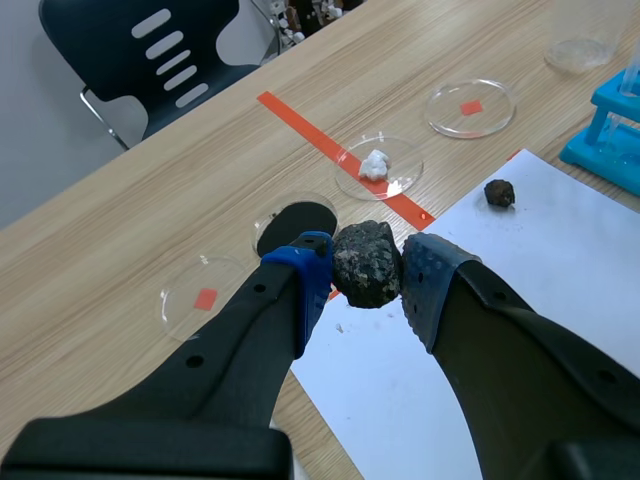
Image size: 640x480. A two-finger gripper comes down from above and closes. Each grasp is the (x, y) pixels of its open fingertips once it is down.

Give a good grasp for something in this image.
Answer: [[479, 180], [521, 214]]

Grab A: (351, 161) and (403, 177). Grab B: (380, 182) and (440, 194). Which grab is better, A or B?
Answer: A

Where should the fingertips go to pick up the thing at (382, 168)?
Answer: [[357, 163], [397, 174]]

